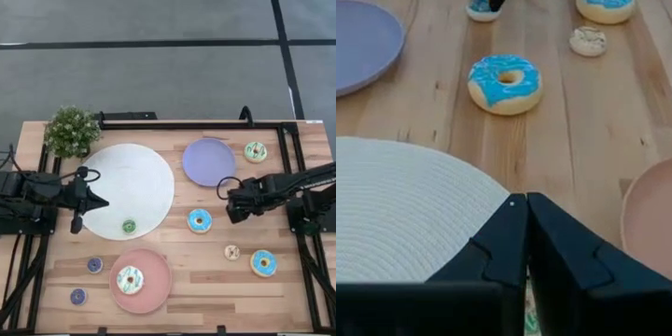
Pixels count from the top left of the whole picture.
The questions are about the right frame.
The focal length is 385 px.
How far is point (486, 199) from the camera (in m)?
0.339
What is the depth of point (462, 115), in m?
0.412
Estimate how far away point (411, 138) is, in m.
0.386
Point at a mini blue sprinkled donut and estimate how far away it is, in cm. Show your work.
Pixel: (484, 10)
Edges: (471, 1), (491, 21)
Size in pixels = sqrt((491 - 471)^2 + (21 - 1)^2) = 28 px
Physical size ≈ 4.1 cm
Depth = focal length * physical size / size in pixels = 385 * 4.1 / 28 = 56.4 cm
